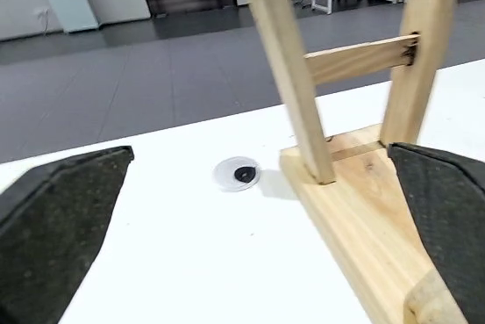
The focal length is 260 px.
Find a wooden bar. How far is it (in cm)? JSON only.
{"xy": [361, 60], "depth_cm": 24.3}
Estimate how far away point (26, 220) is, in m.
0.055
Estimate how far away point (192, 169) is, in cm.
36.2
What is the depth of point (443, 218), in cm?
7.0
